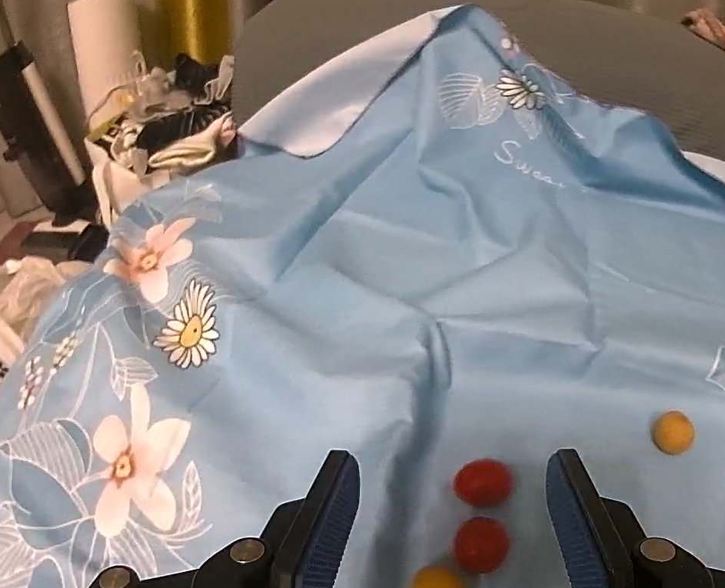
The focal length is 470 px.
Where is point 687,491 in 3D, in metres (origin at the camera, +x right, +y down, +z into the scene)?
(0.186, 0.114, 0.210)

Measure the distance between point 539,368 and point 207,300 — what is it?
0.230 metres

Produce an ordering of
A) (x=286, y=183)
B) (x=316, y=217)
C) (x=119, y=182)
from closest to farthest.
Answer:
(x=316, y=217), (x=286, y=183), (x=119, y=182)

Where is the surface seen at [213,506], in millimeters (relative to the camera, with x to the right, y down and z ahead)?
(-86, 112, 232)

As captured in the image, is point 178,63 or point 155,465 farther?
point 178,63

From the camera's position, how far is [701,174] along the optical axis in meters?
0.414

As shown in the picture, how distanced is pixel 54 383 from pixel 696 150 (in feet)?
2.156

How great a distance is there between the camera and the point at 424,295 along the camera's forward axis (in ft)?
1.094

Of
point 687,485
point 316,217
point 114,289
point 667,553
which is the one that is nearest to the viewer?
point 667,553

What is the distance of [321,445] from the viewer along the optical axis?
25.2 cm

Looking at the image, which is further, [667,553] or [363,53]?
[363,53]

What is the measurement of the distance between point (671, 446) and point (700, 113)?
1.341ft

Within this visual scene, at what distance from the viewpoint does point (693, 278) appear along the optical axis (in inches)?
13.63

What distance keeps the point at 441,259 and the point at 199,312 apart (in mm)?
190

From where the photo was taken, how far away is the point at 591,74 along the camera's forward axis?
42.7cm

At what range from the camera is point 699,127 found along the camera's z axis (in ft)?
1.355

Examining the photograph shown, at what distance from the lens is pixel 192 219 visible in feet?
1.374

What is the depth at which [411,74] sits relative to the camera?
0.486 metres

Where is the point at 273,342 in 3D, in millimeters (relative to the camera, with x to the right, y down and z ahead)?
(-56, 29, 292)

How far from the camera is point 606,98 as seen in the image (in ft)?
1.390

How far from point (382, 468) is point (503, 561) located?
0.075 m

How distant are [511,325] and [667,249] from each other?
0.758 ft

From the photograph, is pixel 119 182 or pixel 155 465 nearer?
pixel 155 465
